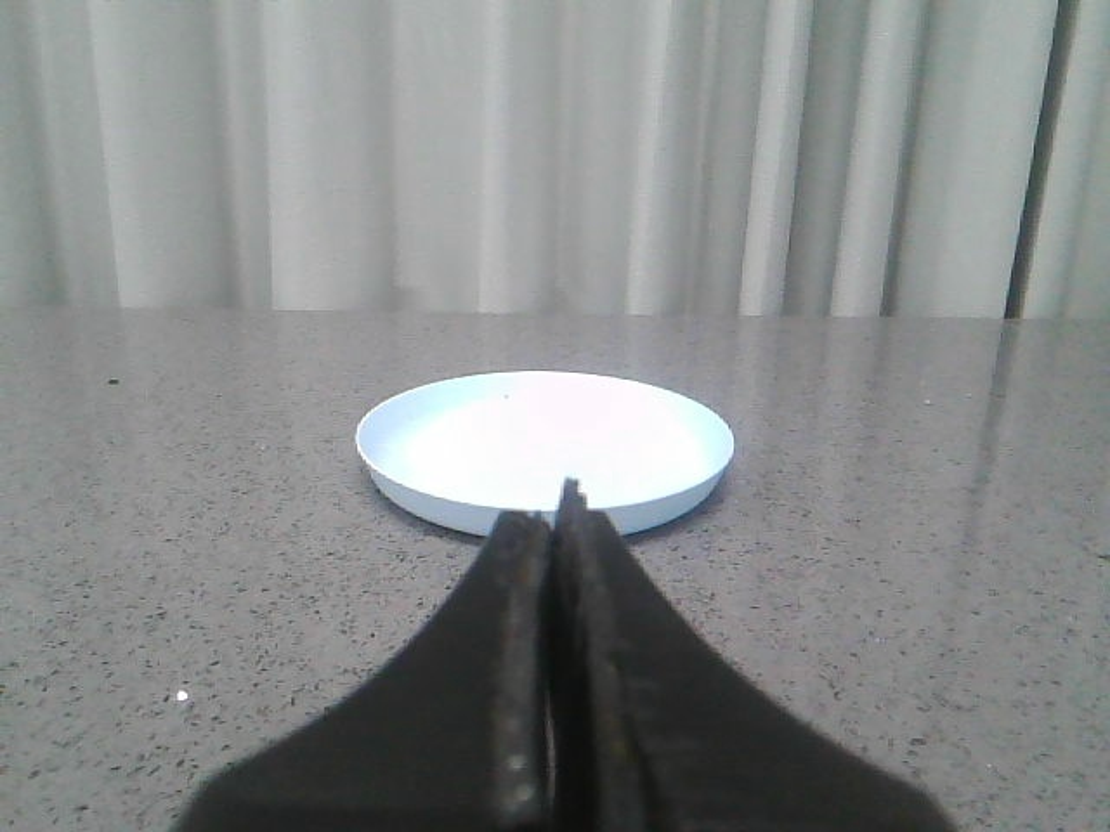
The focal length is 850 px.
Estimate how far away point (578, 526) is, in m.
0.115
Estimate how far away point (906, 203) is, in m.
0.788
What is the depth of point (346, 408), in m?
0.514
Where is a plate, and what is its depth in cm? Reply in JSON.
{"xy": [543, 448], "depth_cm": 45.2}
